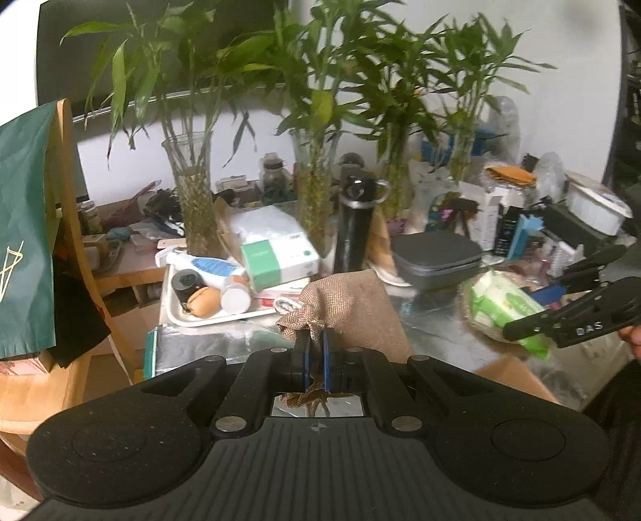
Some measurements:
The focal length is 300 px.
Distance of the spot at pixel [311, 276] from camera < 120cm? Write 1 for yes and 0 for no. 1
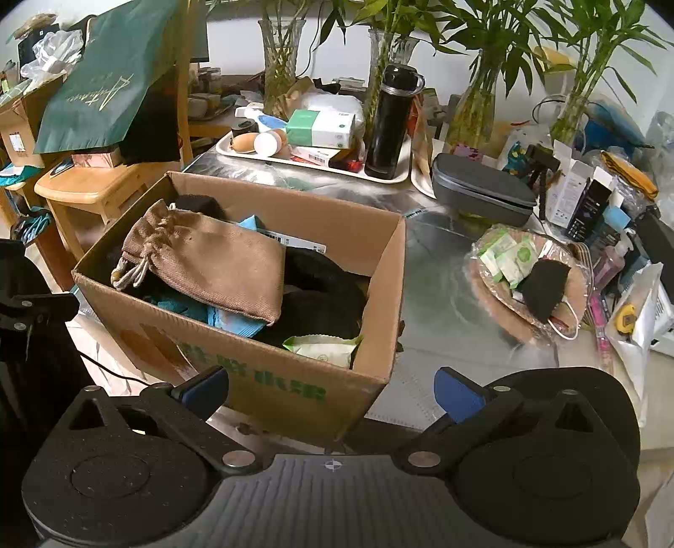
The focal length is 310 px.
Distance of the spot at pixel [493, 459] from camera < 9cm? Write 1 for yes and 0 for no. 1
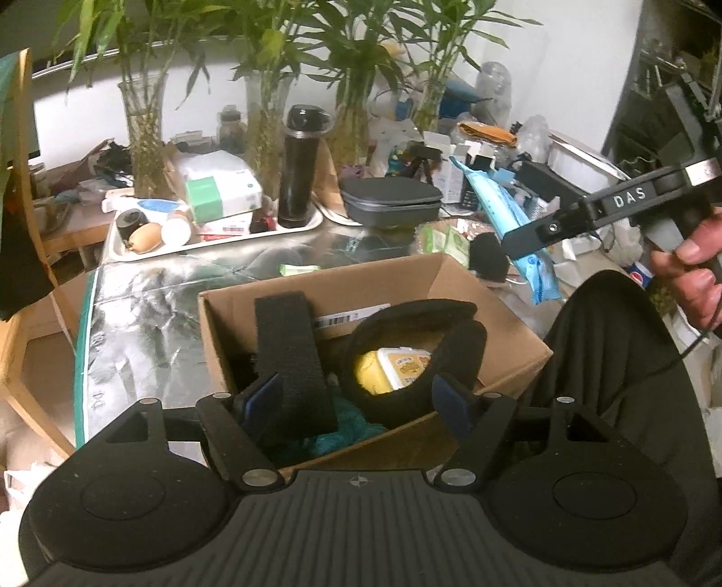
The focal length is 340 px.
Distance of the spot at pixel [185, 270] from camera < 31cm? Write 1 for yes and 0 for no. 0
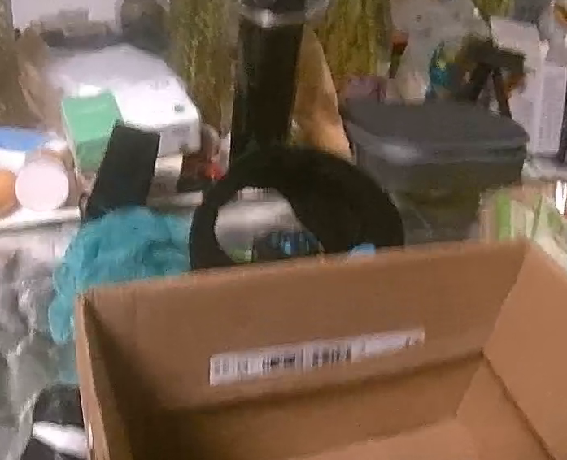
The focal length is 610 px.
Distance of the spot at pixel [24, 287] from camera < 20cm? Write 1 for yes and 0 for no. 0
